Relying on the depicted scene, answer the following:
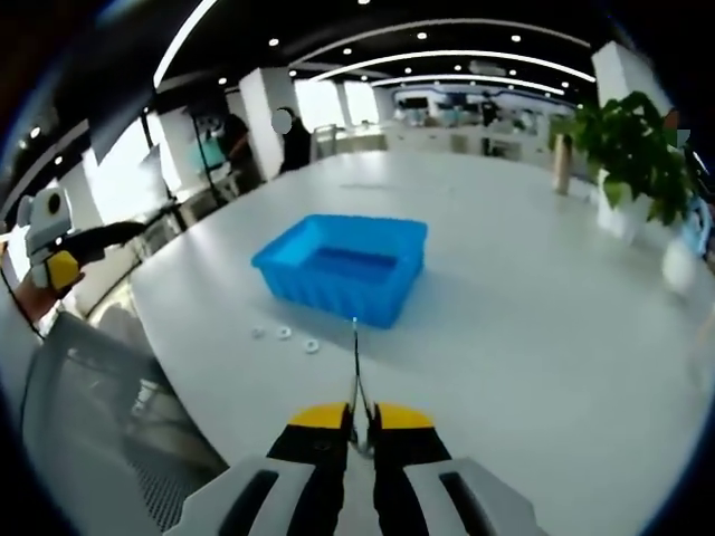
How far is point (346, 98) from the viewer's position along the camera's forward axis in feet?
13.98

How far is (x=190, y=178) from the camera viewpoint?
2.91 meters

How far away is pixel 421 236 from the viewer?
23.1 cm

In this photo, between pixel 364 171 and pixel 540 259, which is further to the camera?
pixel 364 171

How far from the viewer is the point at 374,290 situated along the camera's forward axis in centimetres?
18.4

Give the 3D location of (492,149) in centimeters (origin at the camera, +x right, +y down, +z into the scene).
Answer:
(264.0, -278.5, 358.3)

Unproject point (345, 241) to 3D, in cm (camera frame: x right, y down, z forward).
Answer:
(-1.9, -6.3, 31.6)

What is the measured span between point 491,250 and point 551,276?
93 mm

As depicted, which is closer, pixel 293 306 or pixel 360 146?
pixel 293 306

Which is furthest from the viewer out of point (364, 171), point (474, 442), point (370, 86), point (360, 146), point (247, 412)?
point (370, 86)

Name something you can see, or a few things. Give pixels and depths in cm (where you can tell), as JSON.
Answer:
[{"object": "container", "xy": [343, 266], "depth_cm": 29.9}, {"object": "thin tweezers", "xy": [356, 369]}]

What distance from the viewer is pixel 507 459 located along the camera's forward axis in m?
0.11

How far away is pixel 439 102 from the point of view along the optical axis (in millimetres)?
3828

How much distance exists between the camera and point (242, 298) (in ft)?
0.94

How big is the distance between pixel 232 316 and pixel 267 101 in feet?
13.68

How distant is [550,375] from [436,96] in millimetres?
5893

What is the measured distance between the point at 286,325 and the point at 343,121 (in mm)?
5857

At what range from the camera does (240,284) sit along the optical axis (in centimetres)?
31.4
